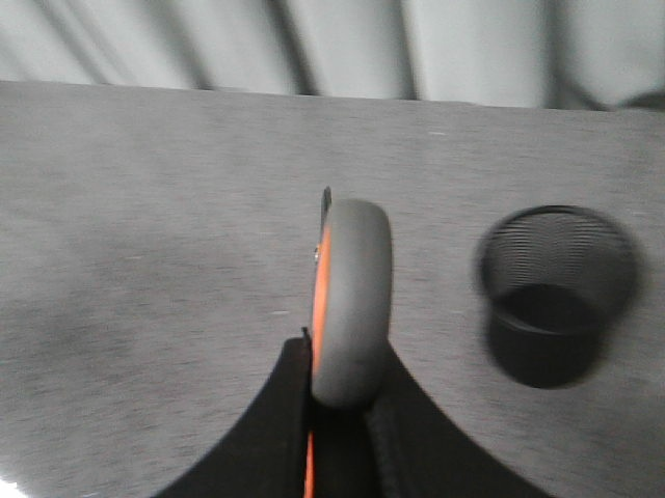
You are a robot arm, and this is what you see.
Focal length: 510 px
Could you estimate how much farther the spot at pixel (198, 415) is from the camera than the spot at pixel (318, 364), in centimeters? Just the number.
32.0
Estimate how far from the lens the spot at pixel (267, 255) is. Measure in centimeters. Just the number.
48.2
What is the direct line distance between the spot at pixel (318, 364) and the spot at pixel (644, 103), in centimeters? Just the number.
51.6
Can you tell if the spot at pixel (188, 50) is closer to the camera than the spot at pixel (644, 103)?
Nope
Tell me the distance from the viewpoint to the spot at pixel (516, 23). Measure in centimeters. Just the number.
45.5
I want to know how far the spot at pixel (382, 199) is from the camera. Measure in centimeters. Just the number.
48.4
